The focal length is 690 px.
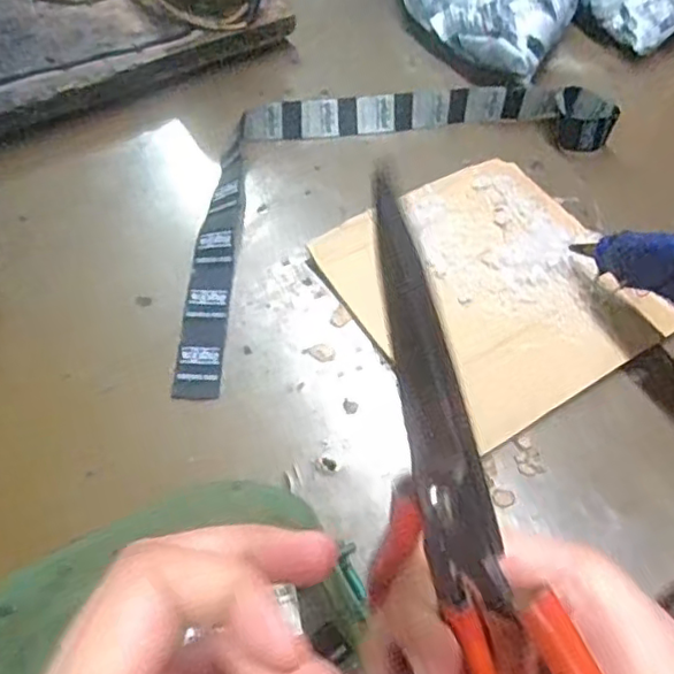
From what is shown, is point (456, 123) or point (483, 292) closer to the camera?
point (483, 292)

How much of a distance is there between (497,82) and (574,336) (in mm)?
203

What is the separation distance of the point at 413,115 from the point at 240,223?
14.7 cm

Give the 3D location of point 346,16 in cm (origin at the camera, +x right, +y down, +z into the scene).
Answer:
(0.8, -26.5, 57.0)

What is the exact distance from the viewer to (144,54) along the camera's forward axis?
45.2cm

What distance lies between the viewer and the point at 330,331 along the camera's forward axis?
0.374 meters

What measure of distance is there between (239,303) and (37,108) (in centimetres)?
18.3

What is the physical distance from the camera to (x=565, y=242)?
1.335ft

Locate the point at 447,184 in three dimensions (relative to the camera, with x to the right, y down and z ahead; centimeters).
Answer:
(6.9, -9.5, 43.0)

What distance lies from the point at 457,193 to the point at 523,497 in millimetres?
191

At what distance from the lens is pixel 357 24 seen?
566 millimetres

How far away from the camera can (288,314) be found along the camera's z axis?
0.378m

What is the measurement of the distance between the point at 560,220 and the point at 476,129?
97 millimetres

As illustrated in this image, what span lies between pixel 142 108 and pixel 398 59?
0.708 feet

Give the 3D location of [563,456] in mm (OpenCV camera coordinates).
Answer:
(113, 60, 344)

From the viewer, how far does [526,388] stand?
0.360 meters

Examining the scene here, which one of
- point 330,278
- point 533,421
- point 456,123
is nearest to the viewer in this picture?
point 533,421

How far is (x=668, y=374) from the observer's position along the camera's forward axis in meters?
0.373

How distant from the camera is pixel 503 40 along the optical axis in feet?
1.533

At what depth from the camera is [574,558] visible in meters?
0.170

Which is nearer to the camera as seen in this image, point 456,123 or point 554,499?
point 554,499

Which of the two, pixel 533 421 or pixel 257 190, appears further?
pixel 257 190

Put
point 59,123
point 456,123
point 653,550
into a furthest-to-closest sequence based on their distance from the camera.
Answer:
1. point 456,123
2. point 59,123
3. point 653,550
